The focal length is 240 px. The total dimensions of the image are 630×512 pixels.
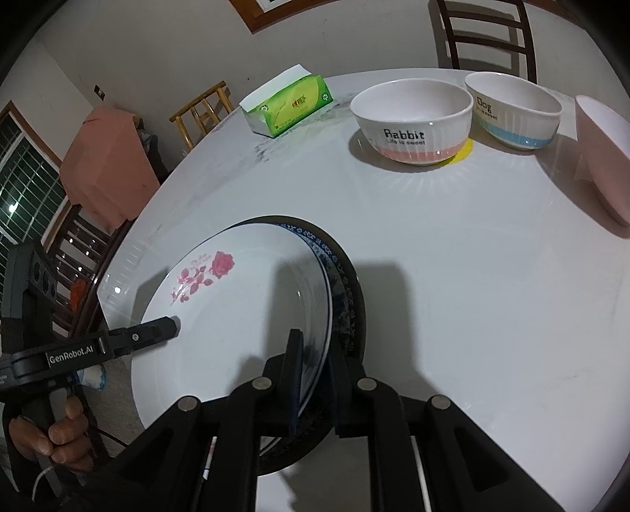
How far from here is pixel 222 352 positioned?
0.160 meters

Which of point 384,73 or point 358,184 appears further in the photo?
point 384,73

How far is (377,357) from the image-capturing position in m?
0.136

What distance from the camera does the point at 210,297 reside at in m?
0.188

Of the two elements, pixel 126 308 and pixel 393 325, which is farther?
pixel 126 308

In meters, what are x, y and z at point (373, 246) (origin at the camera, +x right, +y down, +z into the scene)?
(0.046, -0.020, 0.176)

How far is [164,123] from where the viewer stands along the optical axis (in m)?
1.482

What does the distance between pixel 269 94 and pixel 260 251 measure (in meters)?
0.307

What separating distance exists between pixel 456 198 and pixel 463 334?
111 mm

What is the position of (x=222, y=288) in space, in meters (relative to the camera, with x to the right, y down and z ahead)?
(-0.071, 0.012, 0.187)

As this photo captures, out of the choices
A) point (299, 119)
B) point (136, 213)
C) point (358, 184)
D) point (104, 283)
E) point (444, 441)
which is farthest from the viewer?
point (136, 213)

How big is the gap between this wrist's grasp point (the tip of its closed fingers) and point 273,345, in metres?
0.032

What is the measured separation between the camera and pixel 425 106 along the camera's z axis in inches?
7.53

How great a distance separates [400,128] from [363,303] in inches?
5.13

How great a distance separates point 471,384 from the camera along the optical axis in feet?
0.341

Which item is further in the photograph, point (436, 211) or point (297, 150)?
point (297, 150)

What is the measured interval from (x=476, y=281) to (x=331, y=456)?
0.141 m

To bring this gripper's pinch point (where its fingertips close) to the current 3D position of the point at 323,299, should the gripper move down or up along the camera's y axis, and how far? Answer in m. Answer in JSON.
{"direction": "up", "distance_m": 0.023}

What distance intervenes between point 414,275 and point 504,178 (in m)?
0.135

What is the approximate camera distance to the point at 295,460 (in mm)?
94

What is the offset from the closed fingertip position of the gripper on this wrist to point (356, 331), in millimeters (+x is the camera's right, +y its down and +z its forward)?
(22, -6, -9)

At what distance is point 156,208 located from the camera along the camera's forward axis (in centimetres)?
43.8

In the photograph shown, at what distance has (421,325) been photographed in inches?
5.29

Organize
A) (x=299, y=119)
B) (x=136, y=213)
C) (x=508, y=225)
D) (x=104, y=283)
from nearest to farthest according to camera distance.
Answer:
(x=508, y=225) < (x=299, y=119) < (x=104, y=283) < (x=136, y=213)

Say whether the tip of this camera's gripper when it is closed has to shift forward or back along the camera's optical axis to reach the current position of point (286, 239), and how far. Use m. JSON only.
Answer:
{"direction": "forward", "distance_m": 0.029}

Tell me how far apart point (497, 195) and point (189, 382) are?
0.287m

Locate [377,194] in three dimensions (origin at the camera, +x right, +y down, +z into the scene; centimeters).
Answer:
(5.9, -6.9, 20.0)
